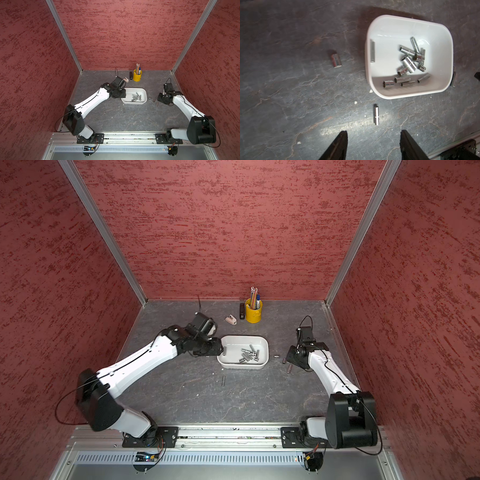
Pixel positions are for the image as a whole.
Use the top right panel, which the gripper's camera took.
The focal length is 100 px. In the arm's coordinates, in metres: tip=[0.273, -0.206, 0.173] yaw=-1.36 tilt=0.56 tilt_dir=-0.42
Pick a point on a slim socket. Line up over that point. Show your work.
Slim socket: pixel (376, 116)
Going straight down, the gripper lands at: (351, 99)
Offset right in the picture: about 0.065 m
Offset up in the picture: about -0.047 m
Picture right, in the arm's axes = (cos(yaw), sin(yaw)) = (cos(-1.36), sin(-1.36)) = (0.209, -0.978)
Picture up, in the arm's axes = (-sin(yaw), cos(yaw)) = (0.978, 0.209)
Move = offset right * picture right + offset up * picture up = 0.065 * (0.209, -0.978) + (-0.047) * (0.978, 0.209) = (-0.032, -0.073) m
New position = tip + move = (0.273, -0.206) + (-0.032, -0.073) = (0.241, -0.279) m
Distance to move = sqrt((-0.032)^2 + (-0.073)^2) = 0.080 m
Lined up before moving (within 0.02 m)? 0.080 >= 0.02, so no
